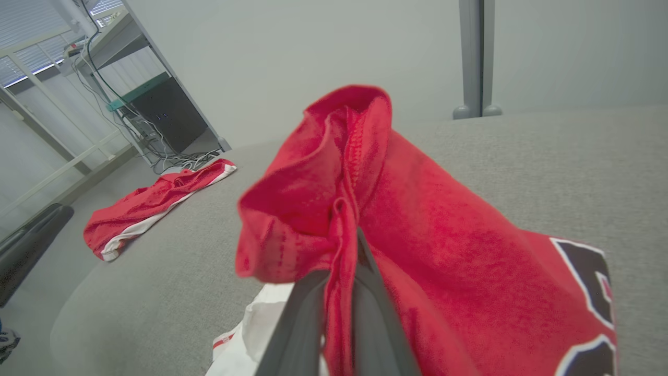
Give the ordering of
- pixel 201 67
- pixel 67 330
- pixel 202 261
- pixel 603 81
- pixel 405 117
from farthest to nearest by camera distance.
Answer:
1. pixel 201 67
2. pixel 405 117
3. pixel 603 81
4. pixel 67 330
5. pixel 202 261

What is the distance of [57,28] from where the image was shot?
2.161 metres

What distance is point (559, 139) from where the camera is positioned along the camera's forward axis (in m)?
0.260

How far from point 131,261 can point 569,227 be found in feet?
1.754

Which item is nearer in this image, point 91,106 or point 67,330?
point 67,330

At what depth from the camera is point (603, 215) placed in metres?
0.183

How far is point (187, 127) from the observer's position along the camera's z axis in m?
2.179

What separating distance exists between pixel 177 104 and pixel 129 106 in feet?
1.220

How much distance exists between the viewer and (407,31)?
560 mm

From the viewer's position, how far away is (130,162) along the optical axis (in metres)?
2.633

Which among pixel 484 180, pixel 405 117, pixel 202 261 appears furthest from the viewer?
pixel 405 117

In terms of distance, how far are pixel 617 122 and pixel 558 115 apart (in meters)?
0.056

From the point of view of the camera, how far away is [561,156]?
0.787ft

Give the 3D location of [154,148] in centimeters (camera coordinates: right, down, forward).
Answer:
(-148.1, -50.7, 210.5)

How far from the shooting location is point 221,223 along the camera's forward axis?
1.183 feet

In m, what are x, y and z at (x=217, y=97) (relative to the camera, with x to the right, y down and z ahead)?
(-0.437, -0.424, 0.968)

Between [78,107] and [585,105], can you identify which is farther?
[78,107]

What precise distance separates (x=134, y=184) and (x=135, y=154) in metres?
0.953

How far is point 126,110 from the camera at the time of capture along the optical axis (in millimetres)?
1889

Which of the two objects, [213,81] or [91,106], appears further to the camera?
[91,106]

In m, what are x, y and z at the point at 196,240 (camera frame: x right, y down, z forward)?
(-0.190, 0.043, 0.356)

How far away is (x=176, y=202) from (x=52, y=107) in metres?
3.102

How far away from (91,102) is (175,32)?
2.571 metres
